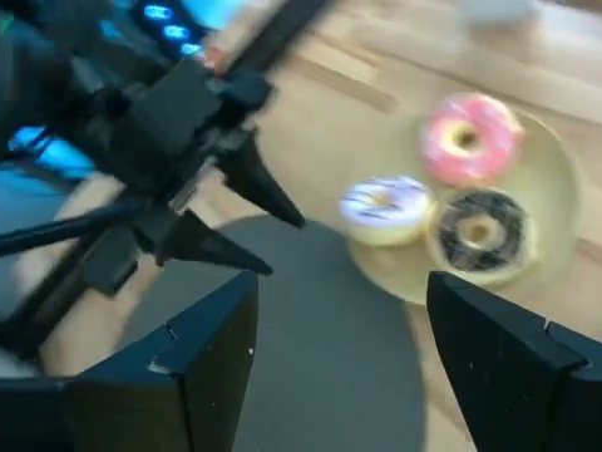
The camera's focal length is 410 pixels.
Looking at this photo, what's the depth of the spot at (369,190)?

37.4 centimeters

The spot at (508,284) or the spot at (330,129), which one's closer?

the spot at (508,284)

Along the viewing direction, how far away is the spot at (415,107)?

43.2 centimeters

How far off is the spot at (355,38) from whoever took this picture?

51.8 centimeters

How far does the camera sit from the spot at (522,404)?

6.8 centimeters

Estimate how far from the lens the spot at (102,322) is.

52.5 centimeters

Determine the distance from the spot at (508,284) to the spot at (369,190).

14.1 centimeters

